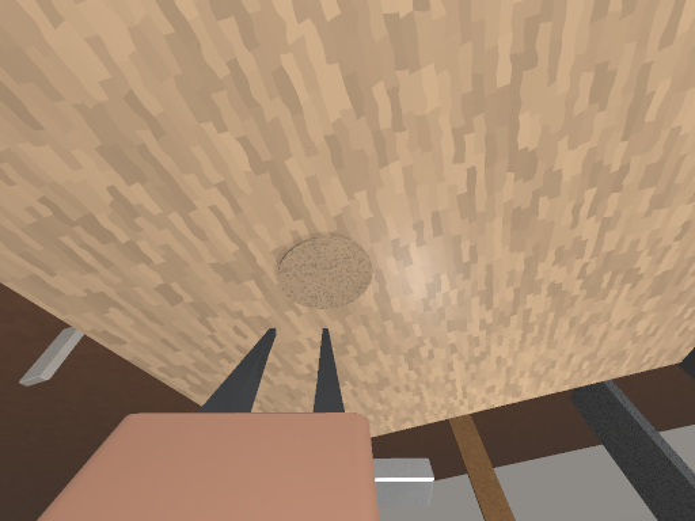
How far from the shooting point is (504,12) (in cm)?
16.5

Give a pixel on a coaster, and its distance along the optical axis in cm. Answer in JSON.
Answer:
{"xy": [325, 272], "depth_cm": 27.2}

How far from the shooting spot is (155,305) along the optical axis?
282 millimetres

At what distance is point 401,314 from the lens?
0.332m

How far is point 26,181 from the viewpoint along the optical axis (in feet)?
0.640

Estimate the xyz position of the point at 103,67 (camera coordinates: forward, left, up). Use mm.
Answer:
(161, 143, 113)

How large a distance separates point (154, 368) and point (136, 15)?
358 millimetres

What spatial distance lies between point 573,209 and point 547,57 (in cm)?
14.3

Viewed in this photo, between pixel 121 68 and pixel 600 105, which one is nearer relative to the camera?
pixel 121 68

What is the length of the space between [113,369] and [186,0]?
184.5 centimetres

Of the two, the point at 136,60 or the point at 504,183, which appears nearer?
the point at 136,60

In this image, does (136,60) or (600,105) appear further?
(600,105)

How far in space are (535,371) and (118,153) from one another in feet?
1.991

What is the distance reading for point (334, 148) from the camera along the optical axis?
0.204 m

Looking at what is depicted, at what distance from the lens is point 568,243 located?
288 millimetres

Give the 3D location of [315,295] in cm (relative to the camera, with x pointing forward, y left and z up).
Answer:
(29.1, 3.4, -3.7)

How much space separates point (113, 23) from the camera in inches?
5.91

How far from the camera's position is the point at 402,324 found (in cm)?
34.5
